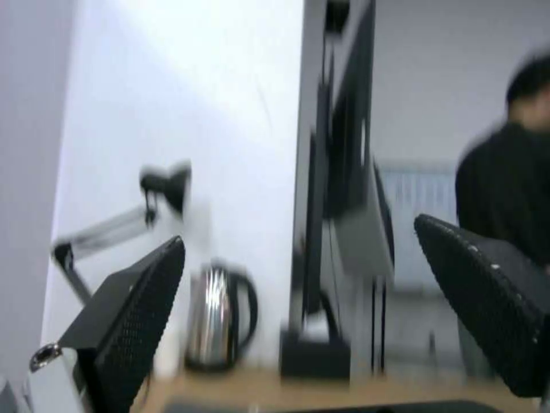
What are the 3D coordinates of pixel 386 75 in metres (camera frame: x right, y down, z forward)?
(1.140, -1.010, 2.823)

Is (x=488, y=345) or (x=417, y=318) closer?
(x=488, y=345)

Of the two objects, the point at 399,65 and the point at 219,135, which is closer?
the point at 219,135

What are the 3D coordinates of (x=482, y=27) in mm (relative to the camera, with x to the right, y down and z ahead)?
(2032, -1319, 2690)

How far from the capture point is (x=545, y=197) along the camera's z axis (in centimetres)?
96.9

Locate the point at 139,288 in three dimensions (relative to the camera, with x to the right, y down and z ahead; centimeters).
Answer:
(-4.1, 1.8, 8.4)

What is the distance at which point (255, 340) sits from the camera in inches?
36.01

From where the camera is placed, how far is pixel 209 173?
948mm

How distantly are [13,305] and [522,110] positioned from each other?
1.869m

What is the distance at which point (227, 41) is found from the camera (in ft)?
3.192

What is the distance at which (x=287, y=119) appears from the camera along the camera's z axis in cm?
95.2

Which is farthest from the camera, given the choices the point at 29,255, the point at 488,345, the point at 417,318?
the point at 417,318

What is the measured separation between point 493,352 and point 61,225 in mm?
1177

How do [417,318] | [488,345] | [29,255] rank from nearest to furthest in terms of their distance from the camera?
[488,345] < [29,255] < [417,318]

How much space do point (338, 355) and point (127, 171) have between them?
82.2cm

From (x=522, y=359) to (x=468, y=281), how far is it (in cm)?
2.1

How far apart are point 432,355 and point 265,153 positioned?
8.416 ft

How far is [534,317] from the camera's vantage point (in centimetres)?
6.9

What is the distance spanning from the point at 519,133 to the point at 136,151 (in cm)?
141.5

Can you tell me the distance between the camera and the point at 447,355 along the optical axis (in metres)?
2.606

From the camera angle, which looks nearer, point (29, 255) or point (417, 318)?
point (29, 255)

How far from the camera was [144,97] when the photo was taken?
0.963 m

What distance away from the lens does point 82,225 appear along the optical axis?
94.7cm
